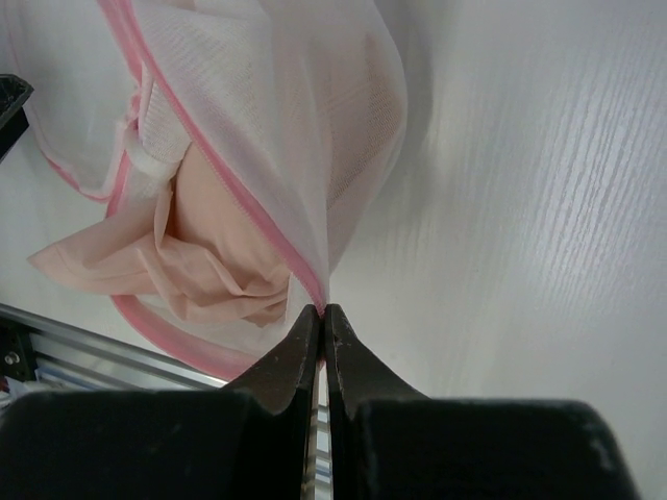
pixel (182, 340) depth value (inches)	8.3
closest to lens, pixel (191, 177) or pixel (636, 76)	pixel (636, 76)
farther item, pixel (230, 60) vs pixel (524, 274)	pixel (524, 274)
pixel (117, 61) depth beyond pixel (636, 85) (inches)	3.3
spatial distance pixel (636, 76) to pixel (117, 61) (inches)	11.1
